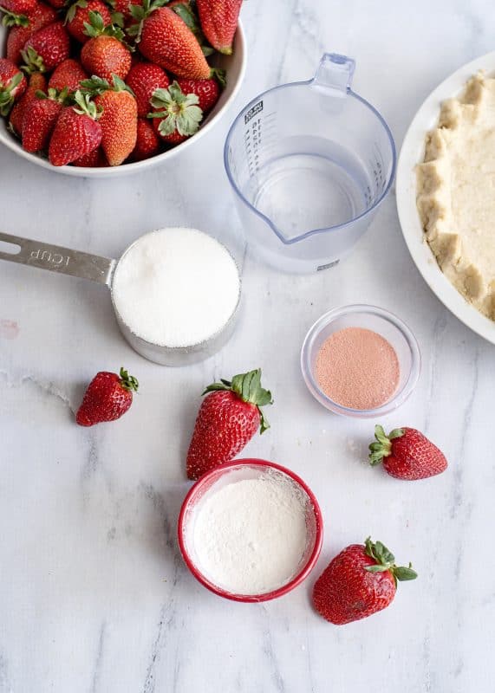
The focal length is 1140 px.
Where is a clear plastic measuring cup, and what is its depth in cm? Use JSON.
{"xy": [309, 167], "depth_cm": 77.3}
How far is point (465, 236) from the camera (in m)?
0.718
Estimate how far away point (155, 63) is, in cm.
71.2
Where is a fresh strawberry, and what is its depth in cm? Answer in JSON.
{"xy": [226, 422], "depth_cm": 68.6}
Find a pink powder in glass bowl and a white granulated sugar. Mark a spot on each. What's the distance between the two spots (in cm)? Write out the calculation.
Pink powder in glass bowl: at (360, 361), depth ≈ 72.8 cm
White granulated sugar: at (176, 287), depth ≈ 70.2 cm
Offset in the image plane ≈ 12.5 cm
Depth offset = 72.8 − 70.2 = 2.6 cm
Total distance = √(offset in the image plane² + depth offset²) = √(12.5² + 2.6²) = 12.8 cm
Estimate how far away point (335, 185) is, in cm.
76.9
